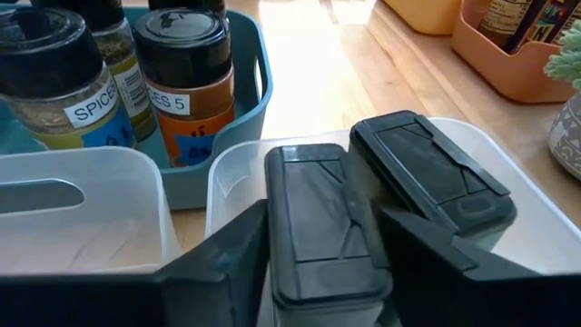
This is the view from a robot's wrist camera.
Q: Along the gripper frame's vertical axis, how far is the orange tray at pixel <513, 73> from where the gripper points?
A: 4.0 centimetres up
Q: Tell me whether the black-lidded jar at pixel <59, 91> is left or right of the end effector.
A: left
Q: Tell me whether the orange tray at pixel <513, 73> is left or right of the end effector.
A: right
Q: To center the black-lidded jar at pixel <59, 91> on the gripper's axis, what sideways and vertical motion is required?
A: 11.0 centimetres left; 4.1 centimetres up
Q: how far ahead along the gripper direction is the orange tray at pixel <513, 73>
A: 18.9 centimetres
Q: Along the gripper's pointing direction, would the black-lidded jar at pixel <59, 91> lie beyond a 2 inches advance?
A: no
